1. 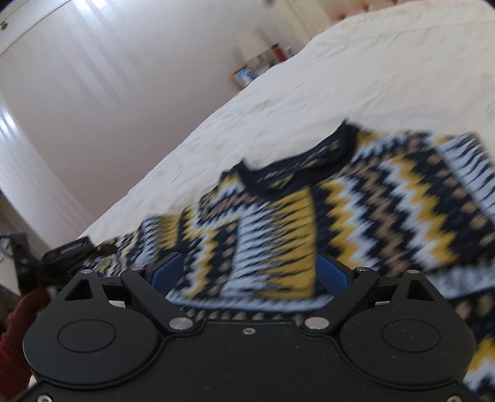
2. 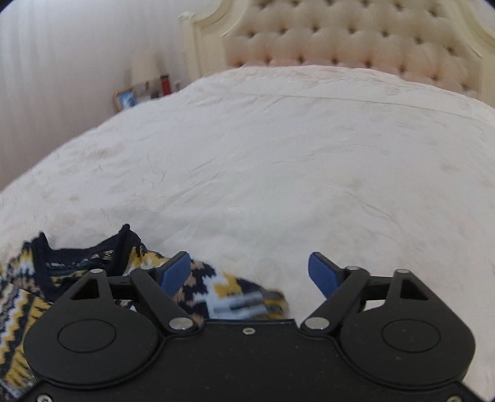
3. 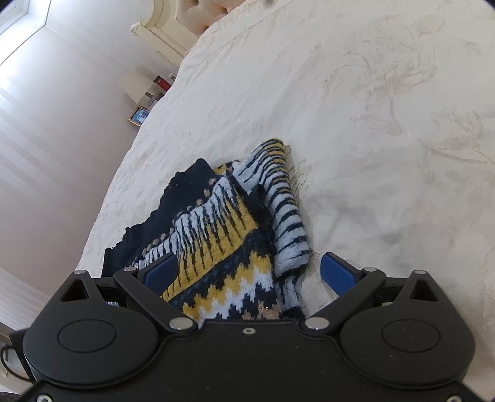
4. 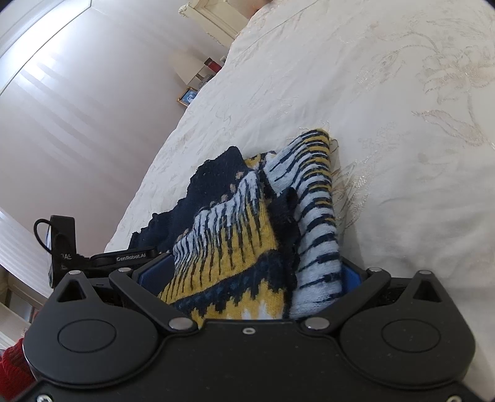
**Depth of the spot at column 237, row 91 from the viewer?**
Looks like 47.3 cm.

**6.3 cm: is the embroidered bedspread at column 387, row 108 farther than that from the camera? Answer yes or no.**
Yes.

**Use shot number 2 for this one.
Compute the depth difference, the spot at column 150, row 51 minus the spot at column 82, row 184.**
The gap is 75.9 cm.

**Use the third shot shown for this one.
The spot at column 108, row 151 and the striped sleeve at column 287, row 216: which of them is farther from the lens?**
It's the spot at column 108, row 151.

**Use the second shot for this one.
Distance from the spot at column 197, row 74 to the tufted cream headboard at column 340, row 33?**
approx 77.2 cm

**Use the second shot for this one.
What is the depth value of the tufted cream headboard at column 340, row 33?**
That's 68.3 cm.

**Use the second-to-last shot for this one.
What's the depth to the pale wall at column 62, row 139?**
Somewhere near 103.7 cm.

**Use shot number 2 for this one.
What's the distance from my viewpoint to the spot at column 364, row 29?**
Depth: 62.2 cm.

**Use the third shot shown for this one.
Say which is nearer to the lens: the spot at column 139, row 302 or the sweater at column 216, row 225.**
Closer: the spot at column 139, row 302

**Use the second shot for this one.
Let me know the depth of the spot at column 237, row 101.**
Roughly 62.7 cm.

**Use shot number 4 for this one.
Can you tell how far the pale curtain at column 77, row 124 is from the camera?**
Looks like 108.0 cm.

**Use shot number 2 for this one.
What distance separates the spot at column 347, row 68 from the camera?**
Depth: 67.8 cm.

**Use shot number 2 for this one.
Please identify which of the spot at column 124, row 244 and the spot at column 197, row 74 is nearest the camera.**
I'd say the spot at column 124, row 244.

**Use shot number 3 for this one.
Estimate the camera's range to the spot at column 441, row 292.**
It's 6.2 cm away.

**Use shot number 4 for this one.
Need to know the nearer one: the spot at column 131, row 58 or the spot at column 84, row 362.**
The spot at column 84, row 362 is closer.

